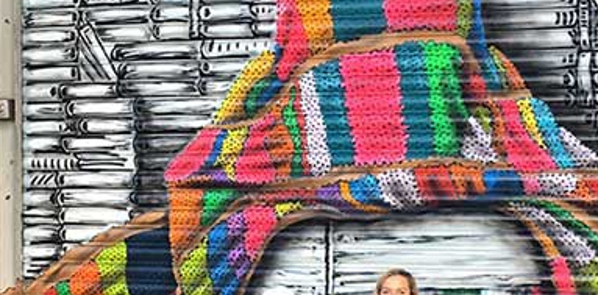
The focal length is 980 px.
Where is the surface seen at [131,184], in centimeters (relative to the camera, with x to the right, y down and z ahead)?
(-96, 22, 569)

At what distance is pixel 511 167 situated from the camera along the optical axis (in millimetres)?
5139

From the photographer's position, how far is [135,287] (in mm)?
5668

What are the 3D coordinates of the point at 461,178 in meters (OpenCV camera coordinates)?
(0.86, 0.17, 5.20)

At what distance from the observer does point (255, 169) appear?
5.48m

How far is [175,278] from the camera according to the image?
559cm

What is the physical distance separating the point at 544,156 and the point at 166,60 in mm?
2183

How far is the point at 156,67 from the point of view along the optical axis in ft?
18.6

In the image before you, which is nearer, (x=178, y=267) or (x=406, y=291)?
(x=406, y=291)

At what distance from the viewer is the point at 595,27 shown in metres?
5.04

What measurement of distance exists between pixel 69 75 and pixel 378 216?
2.01 metres

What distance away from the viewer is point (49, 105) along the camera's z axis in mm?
5861

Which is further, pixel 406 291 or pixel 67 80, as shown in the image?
pixel 67 80

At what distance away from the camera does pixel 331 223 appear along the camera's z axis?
5.39 m

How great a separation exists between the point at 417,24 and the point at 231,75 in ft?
3.53

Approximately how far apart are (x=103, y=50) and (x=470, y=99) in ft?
7.02

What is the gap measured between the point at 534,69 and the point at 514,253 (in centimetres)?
97

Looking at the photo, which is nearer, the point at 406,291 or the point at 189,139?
the point at 406,291

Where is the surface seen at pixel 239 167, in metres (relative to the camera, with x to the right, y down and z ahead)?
(-0.33, 0.11, 5.51)

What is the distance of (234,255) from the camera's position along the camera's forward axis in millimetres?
5496

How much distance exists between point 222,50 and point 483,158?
1.57 metres
